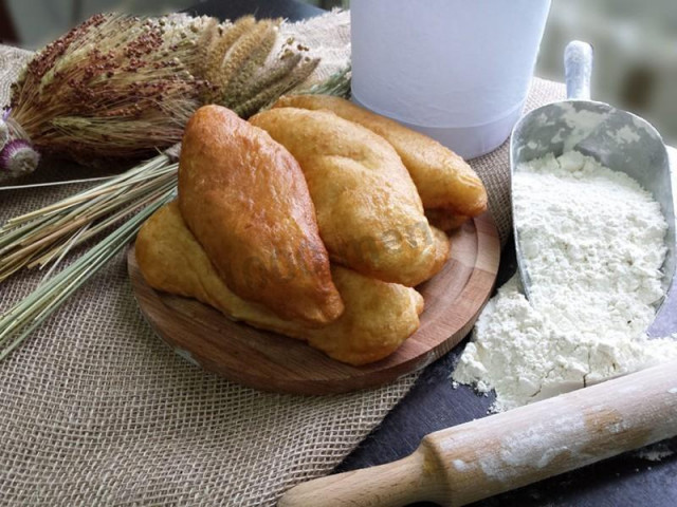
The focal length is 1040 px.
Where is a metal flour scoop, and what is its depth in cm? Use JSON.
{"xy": [597, 143], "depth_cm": 63.2}
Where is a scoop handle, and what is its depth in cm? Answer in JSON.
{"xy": [578, 70], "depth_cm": 66.1}
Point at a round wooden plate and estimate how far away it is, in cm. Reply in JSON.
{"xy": [308, 362], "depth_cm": 52.4}
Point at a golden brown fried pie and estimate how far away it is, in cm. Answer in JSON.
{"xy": [336, 339], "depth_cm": 51.9}
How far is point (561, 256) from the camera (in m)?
0.566
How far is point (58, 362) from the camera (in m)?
0.546
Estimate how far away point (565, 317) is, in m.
0.538
